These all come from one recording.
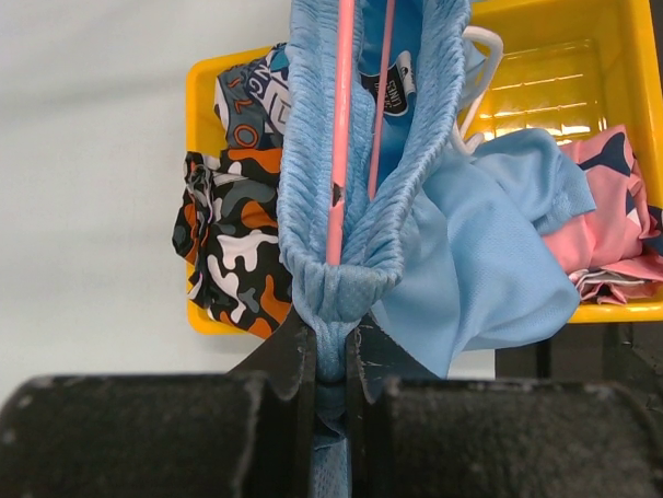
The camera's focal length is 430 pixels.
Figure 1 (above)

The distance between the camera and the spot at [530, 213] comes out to 26.8cm.
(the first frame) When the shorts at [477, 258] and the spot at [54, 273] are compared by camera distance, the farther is the spot at [54, 273].
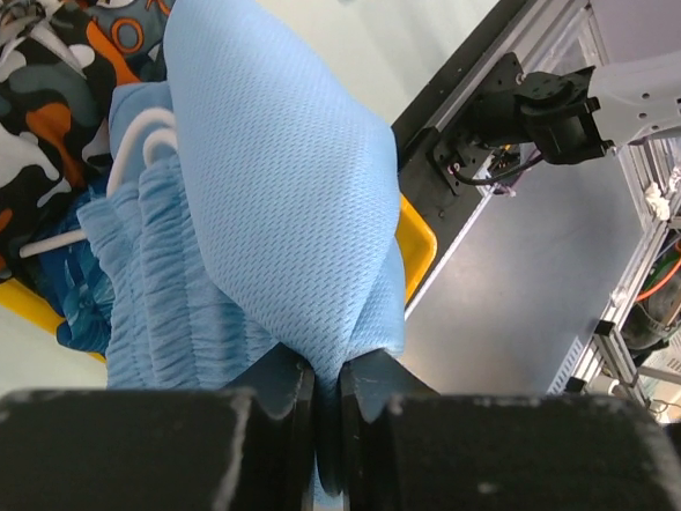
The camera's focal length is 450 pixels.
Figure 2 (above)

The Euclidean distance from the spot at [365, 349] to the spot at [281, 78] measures 7.4cm.
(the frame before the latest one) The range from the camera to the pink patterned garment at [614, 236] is 27.6cm.
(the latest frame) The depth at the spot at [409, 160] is 49.6cm.
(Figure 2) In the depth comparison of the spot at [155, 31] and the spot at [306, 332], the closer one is the spot at [306, 332].
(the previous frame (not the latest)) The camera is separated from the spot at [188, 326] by 43.9cm.
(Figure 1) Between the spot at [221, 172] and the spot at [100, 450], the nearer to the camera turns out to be the spot at [100, 450].
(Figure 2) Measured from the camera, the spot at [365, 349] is 9.8cm away.
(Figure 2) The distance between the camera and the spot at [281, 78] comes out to 12.0cm.
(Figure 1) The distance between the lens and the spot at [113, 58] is 50.2cm.
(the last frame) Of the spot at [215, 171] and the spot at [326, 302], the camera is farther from the spot at [215, 171].
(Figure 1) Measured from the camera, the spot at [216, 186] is 36.7cm away.
